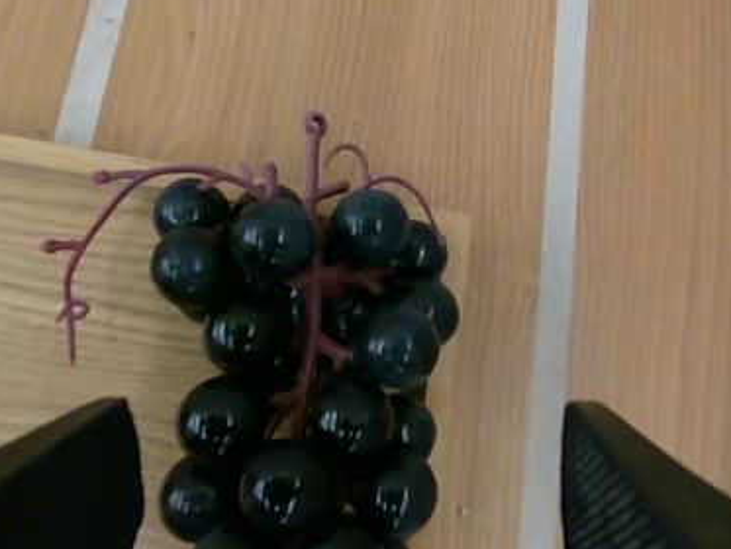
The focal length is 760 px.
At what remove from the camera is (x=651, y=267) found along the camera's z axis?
10.16 inches

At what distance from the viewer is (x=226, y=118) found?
25.8cm

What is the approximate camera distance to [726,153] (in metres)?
0.268

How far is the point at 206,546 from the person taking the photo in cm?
17.7

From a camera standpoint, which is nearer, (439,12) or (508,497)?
(508,497)

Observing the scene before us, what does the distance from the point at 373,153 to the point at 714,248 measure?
0.413ft

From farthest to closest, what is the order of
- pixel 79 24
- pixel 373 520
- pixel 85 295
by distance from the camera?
pixel 79 24
pixel 85 295
pixel 373 520

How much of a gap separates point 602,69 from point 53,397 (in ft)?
0.700

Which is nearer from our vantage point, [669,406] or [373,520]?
[373,520]

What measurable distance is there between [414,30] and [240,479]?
16.7 centimetres

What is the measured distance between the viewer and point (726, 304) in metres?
0.257

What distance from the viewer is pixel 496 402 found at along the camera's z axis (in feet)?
0.807

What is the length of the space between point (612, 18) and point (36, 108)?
0.206 m

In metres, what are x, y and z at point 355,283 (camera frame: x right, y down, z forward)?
(-0.002, 0.002, 0.213)

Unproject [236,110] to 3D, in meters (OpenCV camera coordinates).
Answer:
(-0.043, -0.056, 0.259)

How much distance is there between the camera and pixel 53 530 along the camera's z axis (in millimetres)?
99

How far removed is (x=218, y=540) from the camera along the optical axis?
0.578 ft

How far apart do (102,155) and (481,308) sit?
0.415 ft

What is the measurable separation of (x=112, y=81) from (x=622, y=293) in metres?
0.187

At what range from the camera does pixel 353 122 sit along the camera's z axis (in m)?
0.261

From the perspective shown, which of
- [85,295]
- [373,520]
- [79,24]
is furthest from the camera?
[79,24]

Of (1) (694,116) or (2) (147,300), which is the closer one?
(2) (147,300)

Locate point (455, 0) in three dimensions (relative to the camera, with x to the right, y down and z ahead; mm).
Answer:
(33, -101, 273)
